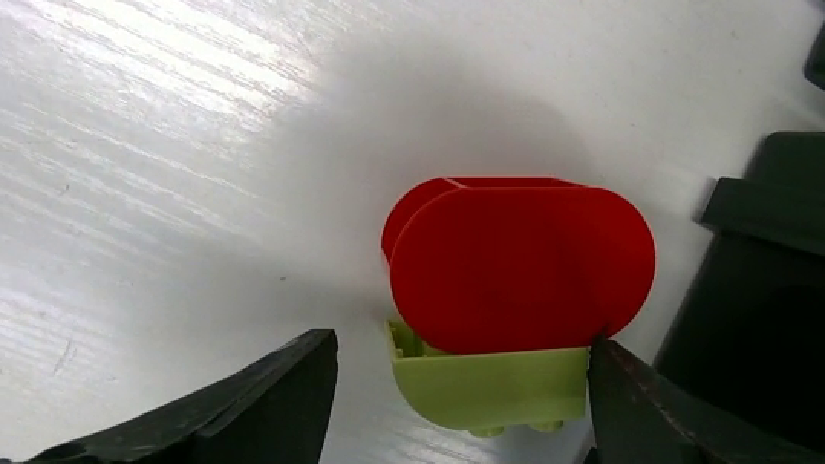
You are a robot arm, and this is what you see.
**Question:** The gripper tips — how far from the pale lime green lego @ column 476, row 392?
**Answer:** 0.5in

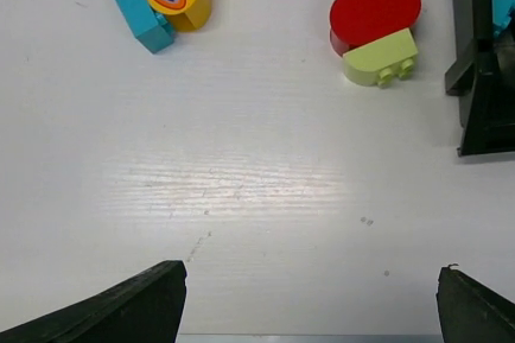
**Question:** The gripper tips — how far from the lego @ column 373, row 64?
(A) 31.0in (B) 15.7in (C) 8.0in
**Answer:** (C)

